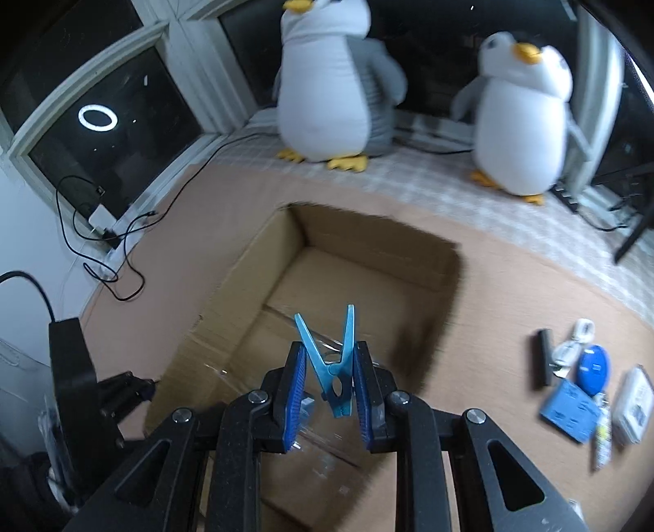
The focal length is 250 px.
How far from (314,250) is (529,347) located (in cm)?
24.0

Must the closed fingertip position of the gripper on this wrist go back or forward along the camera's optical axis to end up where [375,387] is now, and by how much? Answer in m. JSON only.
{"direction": "back", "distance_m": 0.049}

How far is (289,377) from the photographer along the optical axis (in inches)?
3.47

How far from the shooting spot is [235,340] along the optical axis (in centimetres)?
23.4

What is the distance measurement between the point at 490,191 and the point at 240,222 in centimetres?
34.3

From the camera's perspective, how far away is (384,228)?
197mm

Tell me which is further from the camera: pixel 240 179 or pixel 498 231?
pixel 240 179

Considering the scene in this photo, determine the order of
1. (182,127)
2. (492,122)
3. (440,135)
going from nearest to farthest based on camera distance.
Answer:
(492,122) → (440,135) → (182,127)

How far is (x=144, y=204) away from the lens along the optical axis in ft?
1.433

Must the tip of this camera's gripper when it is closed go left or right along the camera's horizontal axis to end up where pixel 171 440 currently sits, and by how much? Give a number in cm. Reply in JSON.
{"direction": "left", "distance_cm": 4.6}

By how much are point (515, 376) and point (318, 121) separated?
36.6 cm

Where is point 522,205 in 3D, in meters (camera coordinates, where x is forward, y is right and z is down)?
(0.243, 0.251, -0.102)

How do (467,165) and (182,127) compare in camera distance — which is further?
(182,127)

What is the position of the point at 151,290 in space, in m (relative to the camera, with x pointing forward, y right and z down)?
(0.319, -0.273, 0.010)

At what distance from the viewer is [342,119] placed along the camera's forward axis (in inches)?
10.96

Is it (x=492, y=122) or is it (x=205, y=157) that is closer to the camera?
(x=492, y=122)

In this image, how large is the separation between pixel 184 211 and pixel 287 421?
0.445 metres

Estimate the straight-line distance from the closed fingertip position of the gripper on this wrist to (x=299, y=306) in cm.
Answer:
11.4

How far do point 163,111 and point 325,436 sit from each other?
0.698 m

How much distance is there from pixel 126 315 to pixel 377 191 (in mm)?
429

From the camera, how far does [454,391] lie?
176mm

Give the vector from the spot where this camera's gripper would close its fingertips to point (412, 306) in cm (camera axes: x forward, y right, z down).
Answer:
(8.3, 7.2, -1.7)

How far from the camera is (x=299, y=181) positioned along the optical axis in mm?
345

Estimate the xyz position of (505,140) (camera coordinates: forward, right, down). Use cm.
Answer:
(19.4, 19.5, -15.8)

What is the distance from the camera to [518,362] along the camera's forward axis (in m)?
0.169

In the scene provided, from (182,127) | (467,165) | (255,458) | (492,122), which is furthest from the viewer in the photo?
(182,127)

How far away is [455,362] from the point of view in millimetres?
187
